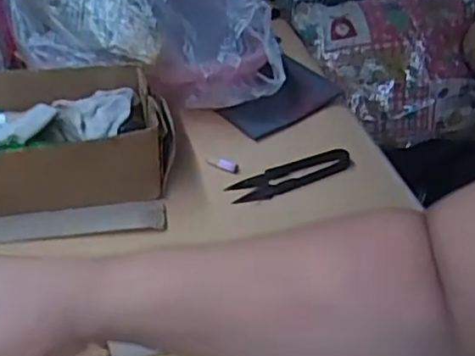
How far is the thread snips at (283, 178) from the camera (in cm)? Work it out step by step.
Endpoints: (231, 203), (351, 158)
Actual size: about 9.7 cm
Size in the image = sqrt((351 - 231)^2 + (203 - 158)^2) = 128 px
Focal length: about 600 px
Distance = focal length * actual size / size in the image = 600 * 9.7 / 128 = 45.5 cm
